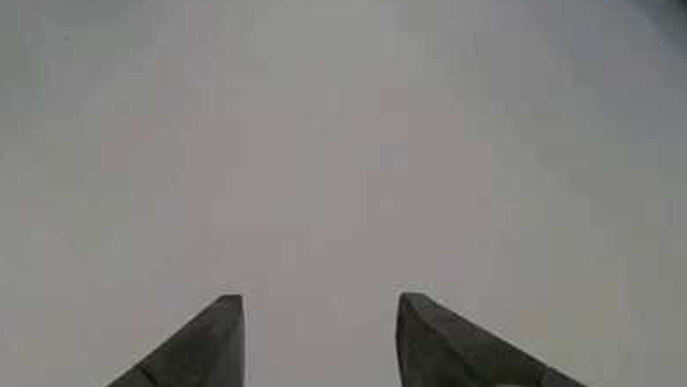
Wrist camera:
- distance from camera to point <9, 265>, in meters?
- It's roughly 0.239 meters from the lens.
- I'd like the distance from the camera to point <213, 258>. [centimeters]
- I'd estimate 23.8 centimeters.
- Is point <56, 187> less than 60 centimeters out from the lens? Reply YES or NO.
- YES
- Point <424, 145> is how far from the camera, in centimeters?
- The depth is 26.1 centimeters.
